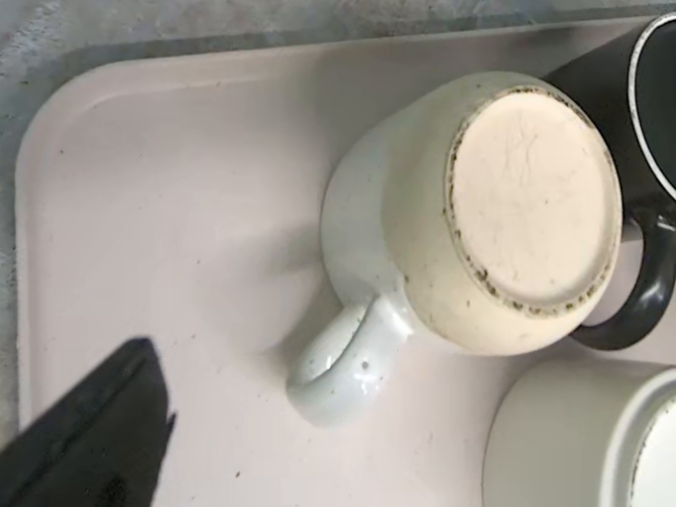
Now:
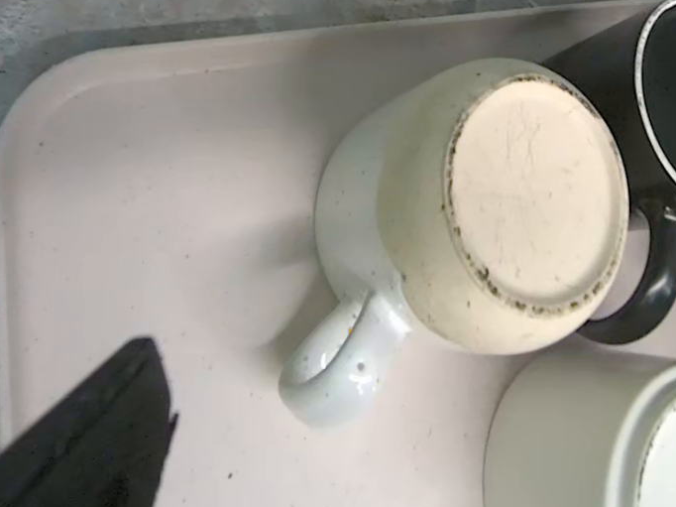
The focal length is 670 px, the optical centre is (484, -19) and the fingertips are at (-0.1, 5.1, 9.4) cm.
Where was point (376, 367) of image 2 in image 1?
[379, 366]
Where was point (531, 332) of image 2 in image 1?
[528, 332]
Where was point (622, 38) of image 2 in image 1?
[617, 53]
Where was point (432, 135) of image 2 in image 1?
[435, 143]
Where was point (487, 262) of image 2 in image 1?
[486, 264]
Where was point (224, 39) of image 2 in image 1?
[237, 52]
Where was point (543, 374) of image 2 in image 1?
[540, 380]
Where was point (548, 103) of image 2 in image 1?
[545, 114]
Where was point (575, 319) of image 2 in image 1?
[570, 321]
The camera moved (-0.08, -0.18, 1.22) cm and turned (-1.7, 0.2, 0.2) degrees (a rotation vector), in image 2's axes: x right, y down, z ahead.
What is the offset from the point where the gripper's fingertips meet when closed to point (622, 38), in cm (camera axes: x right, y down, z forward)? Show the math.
Match in image 1: (617, 53)
Lens distortion: small
Without the rotation = (617, 53) rotated by (1.7, -0.2, -0.2) degrees = (614, 32)
Parallax in x = 614 − 622 = -8 px, too small to triangulate
Depth ≈ 25.5 cm
Right of the camera ≈ 5.3 cm
Down from the camera ≈ 2.0 cm
Offset = (right, down, depth) − fingertips = (5.3, 2.0, 25.5) − (-0.1, 5.1, 9.4) = (5.4, -3.1, 16.1) cm
Is that point where the fingertips would close? no
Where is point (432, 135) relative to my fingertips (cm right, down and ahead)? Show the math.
Match in image 1: (435, 143)
Lens distortion: small, but non-square pixels can throw off triangulation
Depth ≈ 20.1 cm
Right of the camera ≈ -1.6 cm
Down from the camera ≈ 4.3 cm
Offset = (right, down, depth) − fingertips = (-1.6, 4.3, 20.1) − (-0.1, 5.1, 9.4) = (-1.5, -0.8, 10.7) cm
Is that point where the fingertips would close? no
